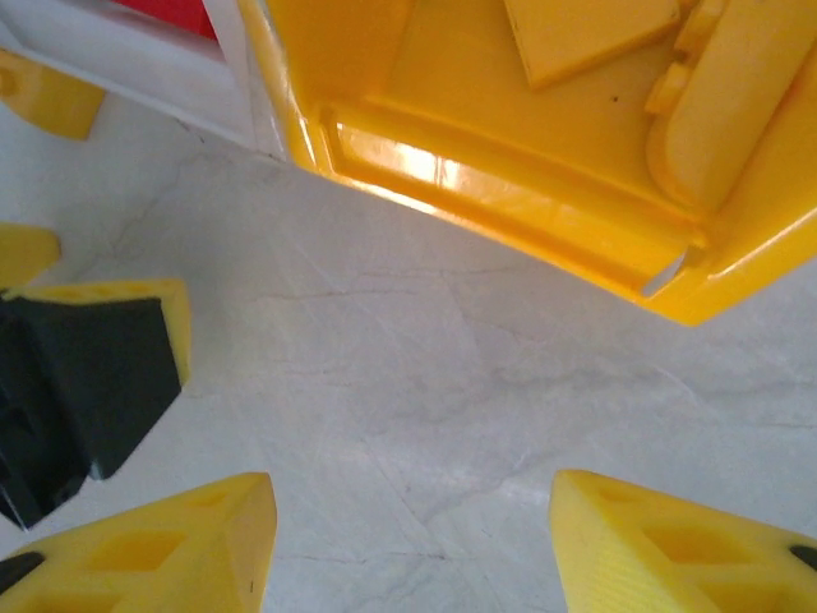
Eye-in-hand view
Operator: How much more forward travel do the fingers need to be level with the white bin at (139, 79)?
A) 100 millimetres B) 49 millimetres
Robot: A
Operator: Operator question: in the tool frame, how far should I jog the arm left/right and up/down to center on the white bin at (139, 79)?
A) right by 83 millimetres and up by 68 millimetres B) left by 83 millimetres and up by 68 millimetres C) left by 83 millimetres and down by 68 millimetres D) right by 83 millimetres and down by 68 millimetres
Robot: B
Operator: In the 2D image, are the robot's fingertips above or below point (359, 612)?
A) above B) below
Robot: A
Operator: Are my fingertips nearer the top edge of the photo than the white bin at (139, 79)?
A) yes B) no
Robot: B
